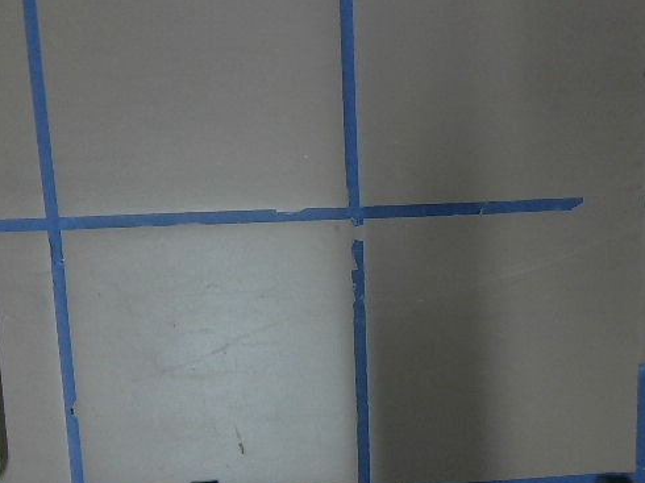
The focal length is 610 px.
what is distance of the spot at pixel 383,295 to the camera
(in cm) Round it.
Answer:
approximately 50cm
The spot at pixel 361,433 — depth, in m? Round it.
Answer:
approximately 0.51m
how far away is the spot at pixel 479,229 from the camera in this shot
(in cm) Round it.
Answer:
approximately 49cm
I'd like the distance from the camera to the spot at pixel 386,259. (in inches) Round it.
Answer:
approximately 20in
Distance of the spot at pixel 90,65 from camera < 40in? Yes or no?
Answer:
yes
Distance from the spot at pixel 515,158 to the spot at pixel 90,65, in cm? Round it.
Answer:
approximately 34cm
